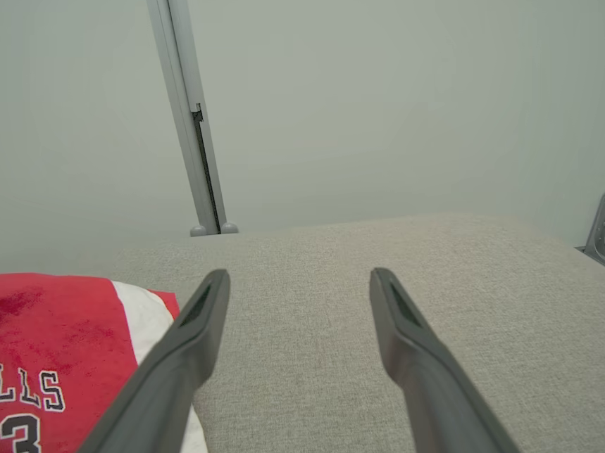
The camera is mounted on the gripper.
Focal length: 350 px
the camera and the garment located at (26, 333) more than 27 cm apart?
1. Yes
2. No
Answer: 2
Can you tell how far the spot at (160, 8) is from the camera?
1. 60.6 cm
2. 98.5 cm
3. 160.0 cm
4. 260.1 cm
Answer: 1
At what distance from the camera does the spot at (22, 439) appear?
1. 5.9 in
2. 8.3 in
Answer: 1
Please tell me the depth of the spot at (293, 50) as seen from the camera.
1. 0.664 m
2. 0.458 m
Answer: 1
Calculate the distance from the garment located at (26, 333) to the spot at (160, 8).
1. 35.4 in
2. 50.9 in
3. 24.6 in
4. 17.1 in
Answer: 3
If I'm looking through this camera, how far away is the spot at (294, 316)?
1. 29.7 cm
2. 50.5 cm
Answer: 1
